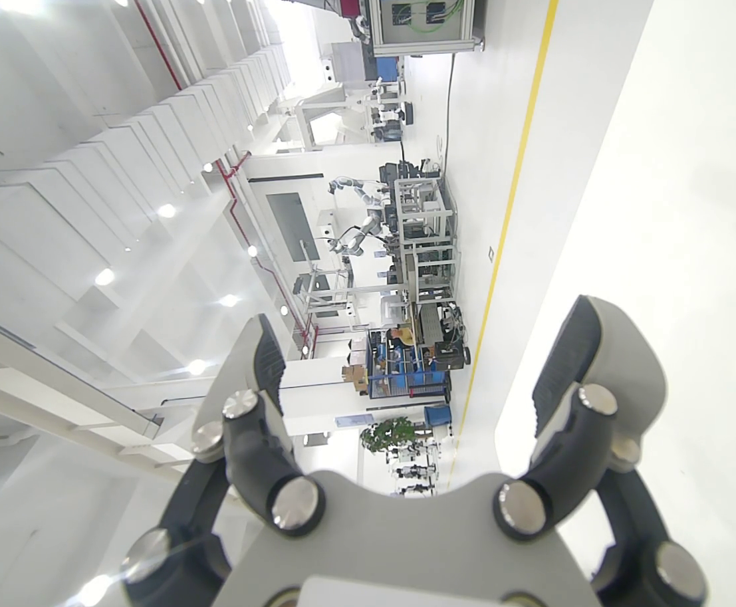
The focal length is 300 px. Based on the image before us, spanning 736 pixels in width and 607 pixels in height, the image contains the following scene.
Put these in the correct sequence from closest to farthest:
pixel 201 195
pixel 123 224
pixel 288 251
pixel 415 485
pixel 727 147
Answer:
pixel 727 147
pixel 123 224
pixel 201 195
pixel 415 485
pixel 288 251

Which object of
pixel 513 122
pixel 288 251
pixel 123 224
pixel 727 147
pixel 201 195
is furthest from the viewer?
pixel 288 251

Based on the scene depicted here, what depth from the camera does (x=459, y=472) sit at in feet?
17.381

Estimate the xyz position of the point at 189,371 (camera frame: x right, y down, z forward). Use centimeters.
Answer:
(-301.2, 116.4, 572.3)

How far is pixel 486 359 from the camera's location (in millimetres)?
3101

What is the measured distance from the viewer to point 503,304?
2.470 metres

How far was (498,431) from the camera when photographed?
74.3cm

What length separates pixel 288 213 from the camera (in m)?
6.969

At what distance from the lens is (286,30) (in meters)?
6.167

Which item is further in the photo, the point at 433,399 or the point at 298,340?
the point at 298,340

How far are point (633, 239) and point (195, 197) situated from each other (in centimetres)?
659.2

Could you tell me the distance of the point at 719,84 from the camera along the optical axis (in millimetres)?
153

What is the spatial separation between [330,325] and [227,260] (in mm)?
2472

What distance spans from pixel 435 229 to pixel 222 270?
4414 millimetres

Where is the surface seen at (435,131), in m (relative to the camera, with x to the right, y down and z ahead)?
(1.065, -2.662, 4.375)

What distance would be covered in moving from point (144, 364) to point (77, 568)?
7.897 feet

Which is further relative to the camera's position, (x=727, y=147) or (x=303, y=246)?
(x=303, y=246)

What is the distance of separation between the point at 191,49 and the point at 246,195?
235.2 cm

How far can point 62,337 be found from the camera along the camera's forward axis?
3963mm

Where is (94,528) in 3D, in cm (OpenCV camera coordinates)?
(-337.9, 284.0, 439.3)

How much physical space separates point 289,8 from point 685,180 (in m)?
8.271

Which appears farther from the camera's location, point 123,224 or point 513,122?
point 123,224

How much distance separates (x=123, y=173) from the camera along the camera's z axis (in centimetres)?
378.9
